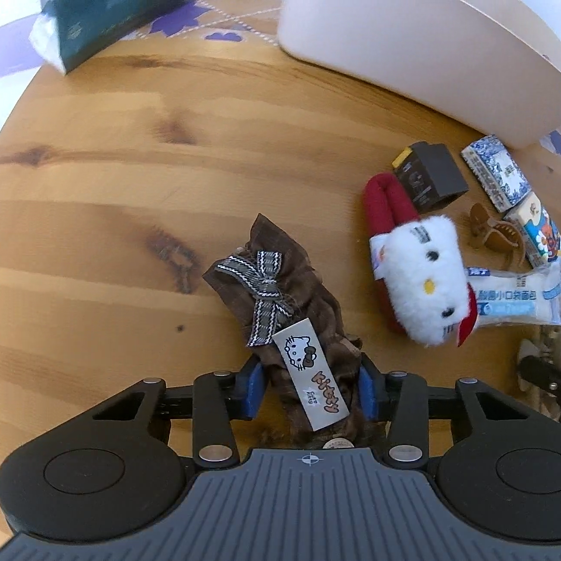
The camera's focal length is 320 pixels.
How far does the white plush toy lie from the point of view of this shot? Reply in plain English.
Along the camera's viewing axis, the white plush toy is 16.0 cm out.
